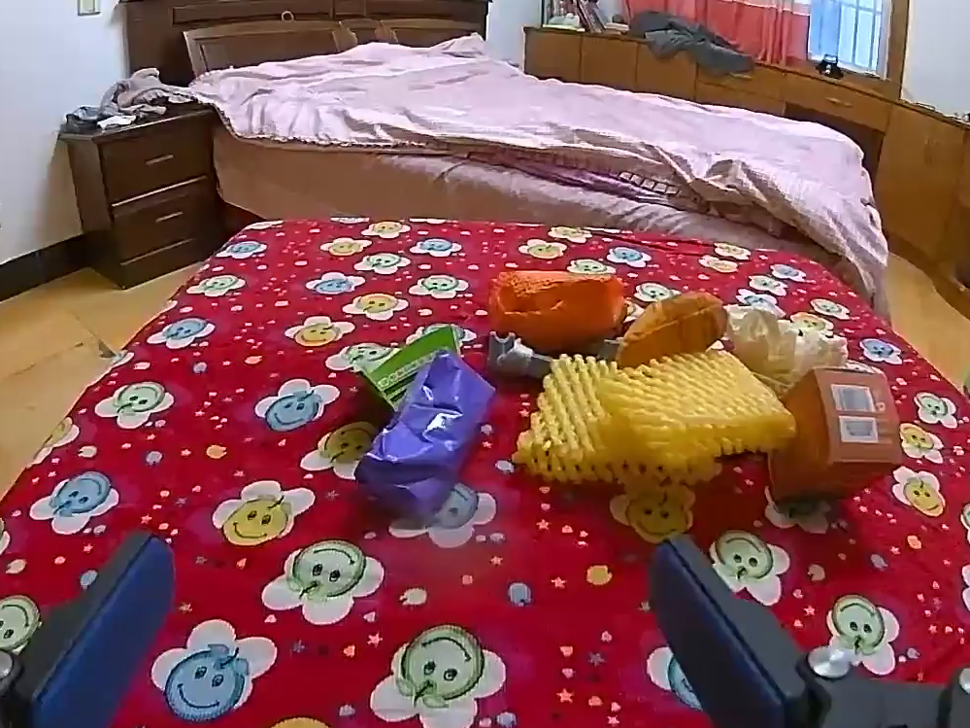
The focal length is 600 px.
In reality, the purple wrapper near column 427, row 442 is 4 centimetres wide.
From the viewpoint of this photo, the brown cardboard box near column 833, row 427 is 19 centimetres away.
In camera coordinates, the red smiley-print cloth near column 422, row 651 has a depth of 18 centimetres.
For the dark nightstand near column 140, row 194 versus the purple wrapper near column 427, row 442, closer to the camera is the purple wrapper.
